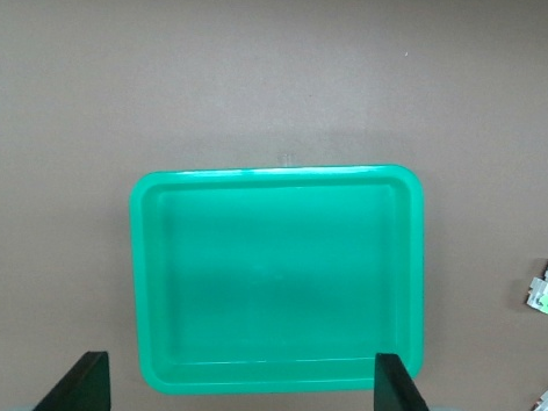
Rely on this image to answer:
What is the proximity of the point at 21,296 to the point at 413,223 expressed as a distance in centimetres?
48.1

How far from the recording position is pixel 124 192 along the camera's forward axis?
0.538 metres

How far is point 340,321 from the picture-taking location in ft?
1.823

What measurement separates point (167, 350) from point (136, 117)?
0.929 ft

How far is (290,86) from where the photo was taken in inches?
20.60

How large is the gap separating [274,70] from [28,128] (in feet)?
0.986

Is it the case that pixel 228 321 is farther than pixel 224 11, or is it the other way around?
pixel 228 321

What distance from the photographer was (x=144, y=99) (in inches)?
20.66

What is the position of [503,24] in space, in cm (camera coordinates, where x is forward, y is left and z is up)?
(51.6, -26.7, 21.0)

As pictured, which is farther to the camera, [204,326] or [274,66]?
[204,326]

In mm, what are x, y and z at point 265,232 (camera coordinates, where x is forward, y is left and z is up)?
(543, 11, -33)

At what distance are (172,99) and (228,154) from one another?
0.092m

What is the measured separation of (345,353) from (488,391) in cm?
18.9

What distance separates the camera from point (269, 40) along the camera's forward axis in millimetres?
517

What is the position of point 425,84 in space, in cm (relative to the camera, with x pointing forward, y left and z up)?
(52.4, -17.8, 14.2)

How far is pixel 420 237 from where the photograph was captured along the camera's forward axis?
51.5 cm

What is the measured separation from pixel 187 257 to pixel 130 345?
0.440ft

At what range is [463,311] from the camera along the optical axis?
557 millimetres

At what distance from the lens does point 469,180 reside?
537mm

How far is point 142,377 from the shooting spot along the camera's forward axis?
0.565 meters
